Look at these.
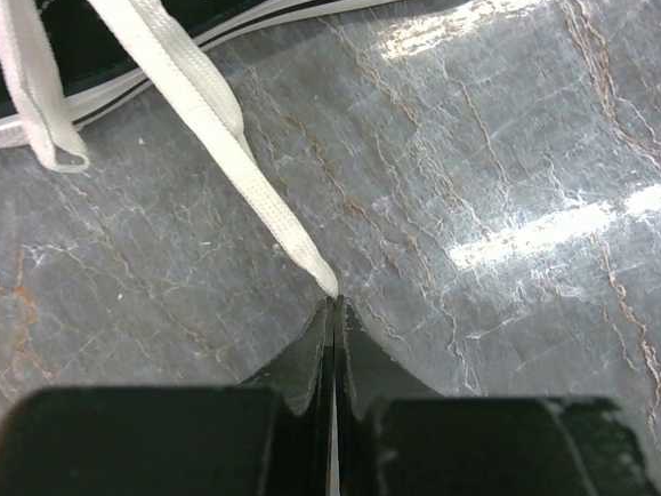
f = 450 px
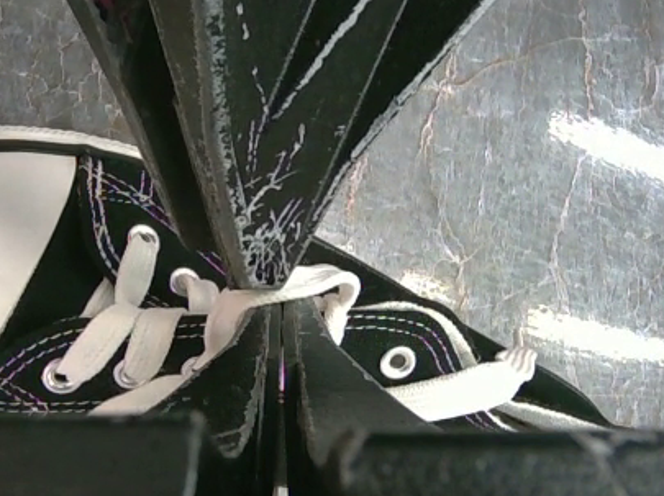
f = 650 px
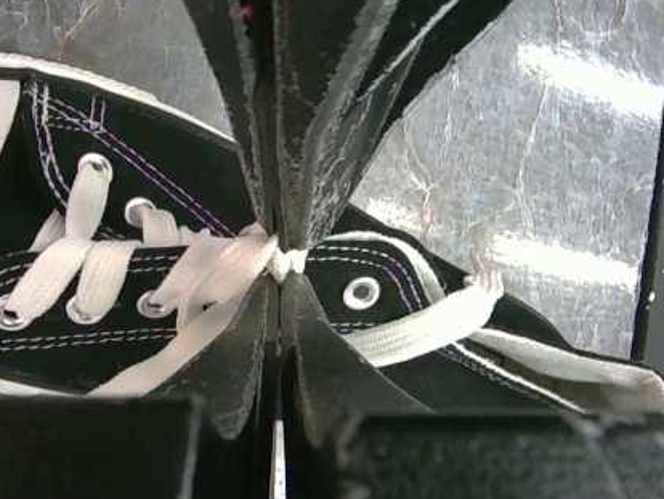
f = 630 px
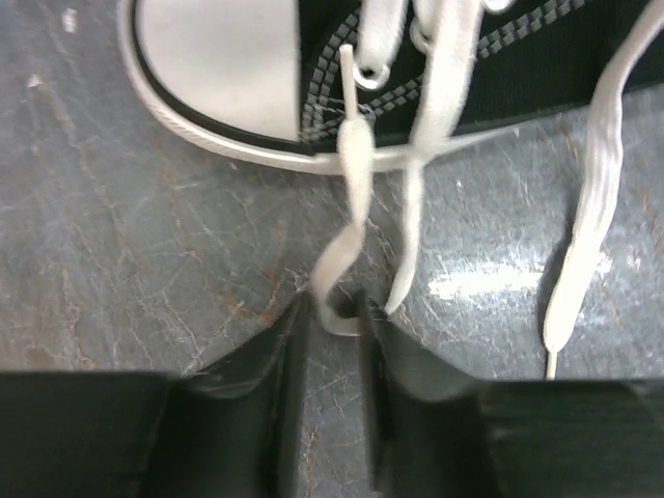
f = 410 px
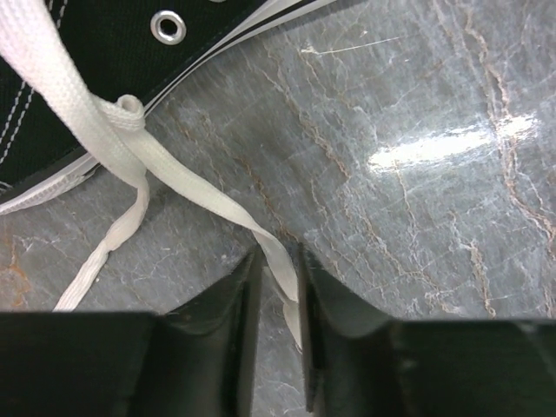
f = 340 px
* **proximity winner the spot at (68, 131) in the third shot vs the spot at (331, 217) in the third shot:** spot at (331, 217) in the third shot
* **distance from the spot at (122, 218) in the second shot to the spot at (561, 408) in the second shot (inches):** 5.5
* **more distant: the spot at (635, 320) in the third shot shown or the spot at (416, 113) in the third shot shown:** spot at (635, 320) in the third shot shown
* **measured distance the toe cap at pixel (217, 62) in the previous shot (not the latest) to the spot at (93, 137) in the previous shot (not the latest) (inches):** 3.2
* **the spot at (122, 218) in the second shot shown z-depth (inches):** 6.7
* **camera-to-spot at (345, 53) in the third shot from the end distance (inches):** 2.8
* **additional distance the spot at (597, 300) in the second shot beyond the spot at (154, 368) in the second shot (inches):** 4.7
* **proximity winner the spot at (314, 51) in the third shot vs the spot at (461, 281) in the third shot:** spot at (314, 51) in the third shot
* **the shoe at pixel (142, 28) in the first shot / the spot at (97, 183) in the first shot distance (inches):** 3.0
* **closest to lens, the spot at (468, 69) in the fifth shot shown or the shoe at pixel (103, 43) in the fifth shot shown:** shoe at pixel (103, 43) in the fifth shot shown
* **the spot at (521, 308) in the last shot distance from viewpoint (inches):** 5.9
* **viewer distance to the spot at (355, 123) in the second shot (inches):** 4.7
